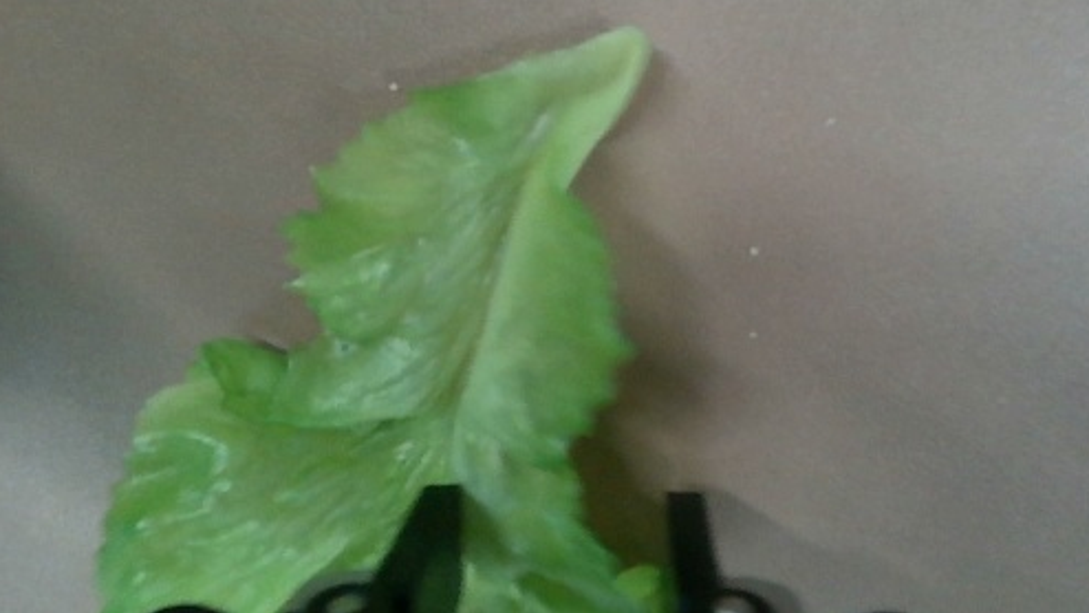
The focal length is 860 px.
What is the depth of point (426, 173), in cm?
13.6
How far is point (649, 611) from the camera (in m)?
0.139
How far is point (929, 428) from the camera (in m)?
0.146
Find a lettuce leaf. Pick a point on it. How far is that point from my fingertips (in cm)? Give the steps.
Where the fingertips would meet: at (566, 541), depth ≈ 16.4 cm
Lettuce leaf: at (468, 349), depth ≈ 14.0 cm
Ahead = object depth − fingertip depth = 14.0 − 16.4 = -2.4 cm
Right of the fingertips ≈ -1.5 cm
Down from the fingertips ≈ -4.0 cm
Distance = √(ahead² + right² + down²) = √((-2.4)² + (-1.5)² + (-4.0)²) = 4.9 cm
